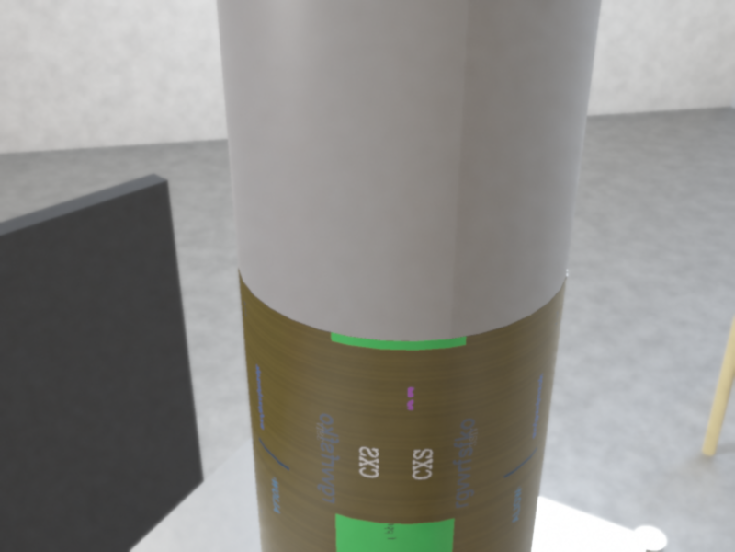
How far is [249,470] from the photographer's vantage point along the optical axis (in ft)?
1.276

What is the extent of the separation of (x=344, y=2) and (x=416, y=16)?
0.014 metres

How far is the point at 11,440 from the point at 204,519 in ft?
1.232

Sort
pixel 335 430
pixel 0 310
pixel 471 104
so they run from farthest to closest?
1. pixel 0 310
2. pixel 335 430
3. pixel 471 104

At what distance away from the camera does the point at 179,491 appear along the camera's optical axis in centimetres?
83.0

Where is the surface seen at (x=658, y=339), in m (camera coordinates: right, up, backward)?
(0.771, -0.169, -2.332)

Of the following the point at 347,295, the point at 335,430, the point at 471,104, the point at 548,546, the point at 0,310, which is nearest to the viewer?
the point at 471,104

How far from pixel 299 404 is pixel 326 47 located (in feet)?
0.297

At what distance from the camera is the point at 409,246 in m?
0.187

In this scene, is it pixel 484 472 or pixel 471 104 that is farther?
pixel 484 472

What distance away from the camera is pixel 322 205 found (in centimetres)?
18.7

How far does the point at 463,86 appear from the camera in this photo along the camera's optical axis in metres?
0.171

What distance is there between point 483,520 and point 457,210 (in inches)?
3.69

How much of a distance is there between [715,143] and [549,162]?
371.6cm

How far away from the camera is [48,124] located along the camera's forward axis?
3.482 m

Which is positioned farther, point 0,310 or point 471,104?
point 0,310

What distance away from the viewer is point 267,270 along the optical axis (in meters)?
0.207

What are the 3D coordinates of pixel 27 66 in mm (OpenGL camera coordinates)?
(-1301, 799, -3361)

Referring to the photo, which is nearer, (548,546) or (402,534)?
(402,534)

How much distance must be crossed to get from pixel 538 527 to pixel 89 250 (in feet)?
1.423

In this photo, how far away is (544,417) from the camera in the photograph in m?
0.238

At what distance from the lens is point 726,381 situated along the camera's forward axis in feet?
6.020

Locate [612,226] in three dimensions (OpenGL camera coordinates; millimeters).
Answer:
(814, 163, -2924)
